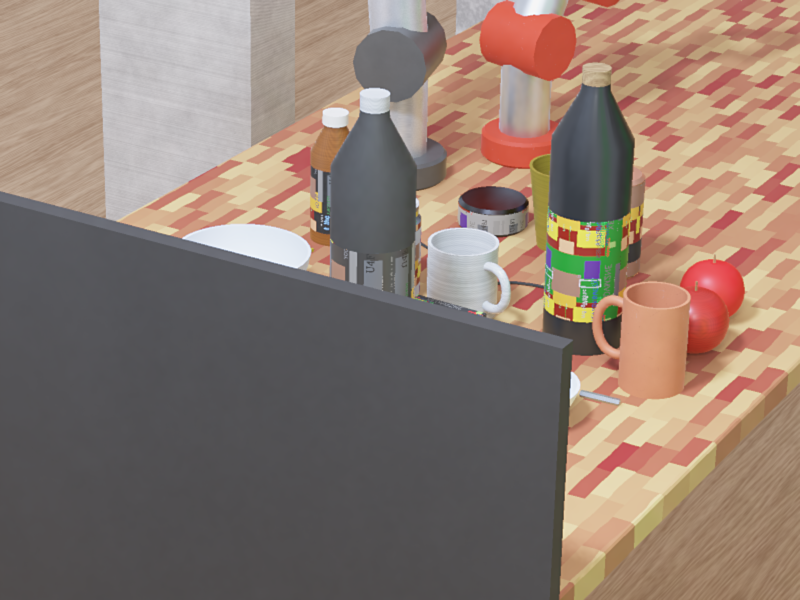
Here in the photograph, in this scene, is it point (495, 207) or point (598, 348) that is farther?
point (495, 207)

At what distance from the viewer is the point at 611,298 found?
2559 millimetres

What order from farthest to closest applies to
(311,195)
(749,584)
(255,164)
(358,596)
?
(749,584) > (255,164) > (311,195) > (358,596)

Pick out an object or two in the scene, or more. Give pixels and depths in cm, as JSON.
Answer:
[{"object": "mug", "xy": [467, 270], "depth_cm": 267.0}]

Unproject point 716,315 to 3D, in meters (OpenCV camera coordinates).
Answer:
(0.336, 0.016, 2.609)

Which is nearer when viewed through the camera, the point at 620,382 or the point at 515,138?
the point at 620,382

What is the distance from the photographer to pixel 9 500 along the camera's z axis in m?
2.44

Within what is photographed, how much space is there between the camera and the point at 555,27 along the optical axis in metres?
3.07

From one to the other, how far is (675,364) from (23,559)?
0.69 m

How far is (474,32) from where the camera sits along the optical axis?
362.0 cm

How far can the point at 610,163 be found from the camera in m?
2.54

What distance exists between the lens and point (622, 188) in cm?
256.7

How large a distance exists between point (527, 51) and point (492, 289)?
18.49 inches

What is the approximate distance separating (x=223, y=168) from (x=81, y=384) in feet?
2.68

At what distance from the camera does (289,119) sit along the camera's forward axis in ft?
15.52

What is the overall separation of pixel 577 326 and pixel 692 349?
0.12 m

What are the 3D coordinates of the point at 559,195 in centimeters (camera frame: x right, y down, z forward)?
(16.7, -11.0, 257.5)

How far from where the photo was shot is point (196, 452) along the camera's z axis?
2290 mm
